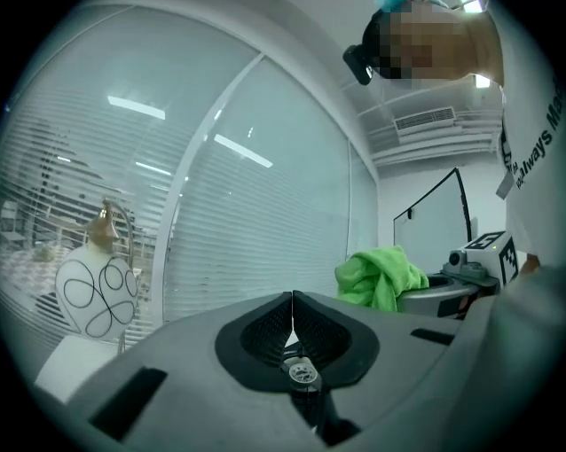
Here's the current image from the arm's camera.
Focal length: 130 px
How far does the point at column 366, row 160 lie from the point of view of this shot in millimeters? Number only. 1489
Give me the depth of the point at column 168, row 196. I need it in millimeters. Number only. 313
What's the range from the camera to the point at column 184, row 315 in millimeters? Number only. 333
